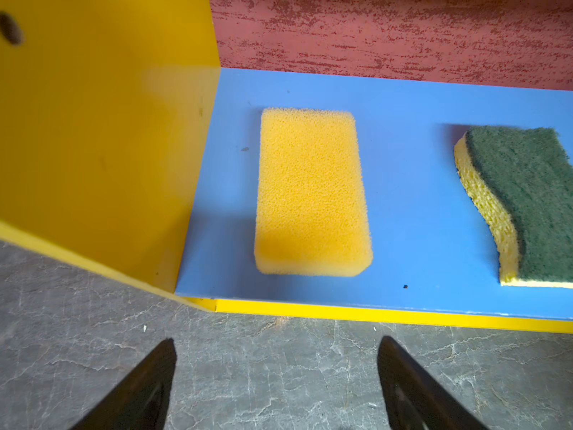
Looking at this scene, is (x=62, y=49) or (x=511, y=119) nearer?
(x=62, y=49)

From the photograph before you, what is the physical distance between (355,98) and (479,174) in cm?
11.6

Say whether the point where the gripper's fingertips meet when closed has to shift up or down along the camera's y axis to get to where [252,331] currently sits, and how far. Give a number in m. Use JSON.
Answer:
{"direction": "down", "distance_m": 0.075}

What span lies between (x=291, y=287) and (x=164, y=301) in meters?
0.198

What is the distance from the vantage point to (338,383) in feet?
0.860

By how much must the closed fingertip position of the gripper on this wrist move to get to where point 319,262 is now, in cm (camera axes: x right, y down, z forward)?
(2.2, -2.4, 4.3)

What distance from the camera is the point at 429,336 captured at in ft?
0.944

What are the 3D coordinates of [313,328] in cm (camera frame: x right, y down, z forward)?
(3.0, 12.3, 28.1)

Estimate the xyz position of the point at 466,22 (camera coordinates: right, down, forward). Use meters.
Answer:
(0.252, -0.254, 0.348)

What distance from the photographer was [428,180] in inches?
7.75

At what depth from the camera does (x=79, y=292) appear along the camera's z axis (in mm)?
276

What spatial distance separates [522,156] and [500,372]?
0.768 feet

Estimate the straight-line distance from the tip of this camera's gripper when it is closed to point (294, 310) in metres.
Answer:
0.190

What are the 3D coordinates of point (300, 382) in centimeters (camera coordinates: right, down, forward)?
(1.4, 16.7, 26.0)

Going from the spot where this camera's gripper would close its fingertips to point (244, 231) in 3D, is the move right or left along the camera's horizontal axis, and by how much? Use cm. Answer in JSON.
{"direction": "left", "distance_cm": 2.6}

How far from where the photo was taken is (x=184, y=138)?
15.3 centimetres

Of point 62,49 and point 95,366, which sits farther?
point 95,366

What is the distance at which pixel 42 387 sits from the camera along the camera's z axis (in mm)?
239

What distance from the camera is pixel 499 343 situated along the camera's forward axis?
29.1 centimetres

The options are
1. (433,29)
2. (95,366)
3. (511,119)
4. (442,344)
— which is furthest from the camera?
(433,29)

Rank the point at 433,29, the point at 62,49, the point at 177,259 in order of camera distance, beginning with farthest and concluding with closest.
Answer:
the point at 433,29 → the point at 177,259 → the point at 62,49

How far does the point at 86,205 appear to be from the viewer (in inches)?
3.01

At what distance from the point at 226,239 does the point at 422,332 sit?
25.9 centimetres

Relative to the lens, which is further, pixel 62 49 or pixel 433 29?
pixel 433 29

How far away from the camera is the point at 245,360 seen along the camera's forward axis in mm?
263

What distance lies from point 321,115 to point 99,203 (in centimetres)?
15.0
